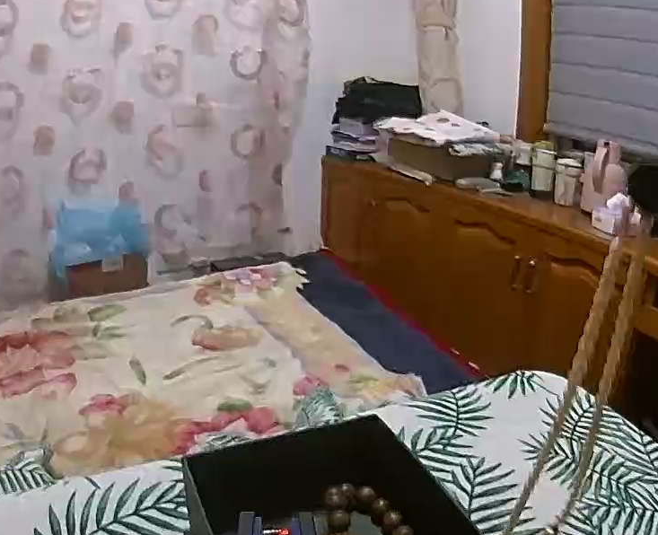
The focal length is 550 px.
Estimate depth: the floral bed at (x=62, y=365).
Approximately 41in.
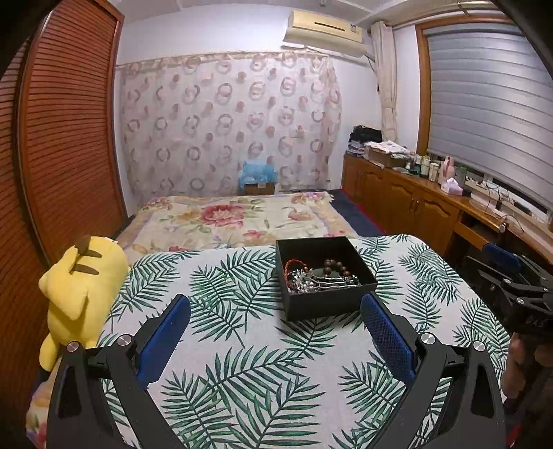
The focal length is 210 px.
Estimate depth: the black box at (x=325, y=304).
Approximately 10in.
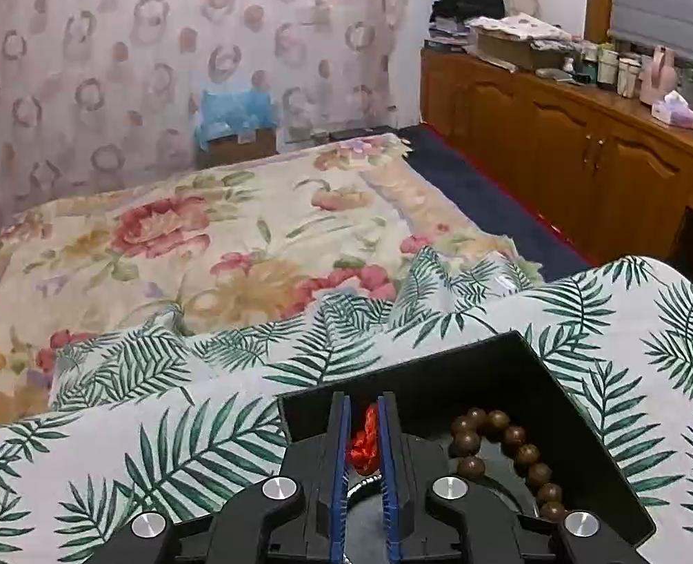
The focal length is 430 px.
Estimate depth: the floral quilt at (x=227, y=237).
Approximately 37in.
